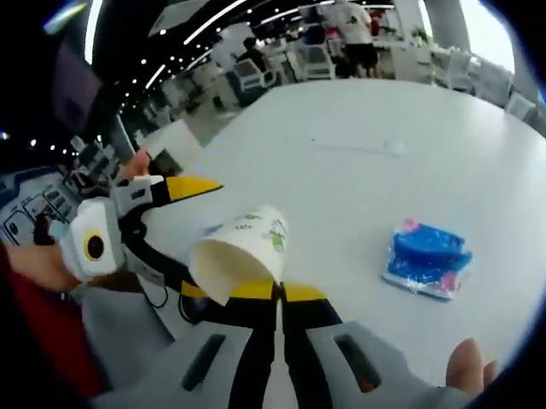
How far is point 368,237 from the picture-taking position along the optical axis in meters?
0.261

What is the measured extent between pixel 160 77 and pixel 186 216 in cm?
523.2

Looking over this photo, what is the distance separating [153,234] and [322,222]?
1.746 feet

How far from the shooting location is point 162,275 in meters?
0.150

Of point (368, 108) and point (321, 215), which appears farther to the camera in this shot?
point (368, 108)

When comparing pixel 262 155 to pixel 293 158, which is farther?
pixel 262 155

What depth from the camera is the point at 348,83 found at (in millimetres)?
696

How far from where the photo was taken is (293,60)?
269.2cm

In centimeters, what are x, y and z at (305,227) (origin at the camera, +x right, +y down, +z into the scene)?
(5.1, 4.7, 31.8)

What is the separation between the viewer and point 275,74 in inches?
96.88

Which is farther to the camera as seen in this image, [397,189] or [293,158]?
[293,158]

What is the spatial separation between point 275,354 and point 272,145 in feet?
1.705

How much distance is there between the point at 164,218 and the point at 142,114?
520.0cm

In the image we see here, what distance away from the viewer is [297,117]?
0.602 meters

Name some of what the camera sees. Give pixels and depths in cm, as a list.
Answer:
- blue packet [425,261]: 17.8 cm

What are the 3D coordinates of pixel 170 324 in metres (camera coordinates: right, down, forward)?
(-0.231, 0.268, 0.272)

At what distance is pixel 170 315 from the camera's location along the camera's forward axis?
0.940ft

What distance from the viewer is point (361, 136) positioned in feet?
1.358
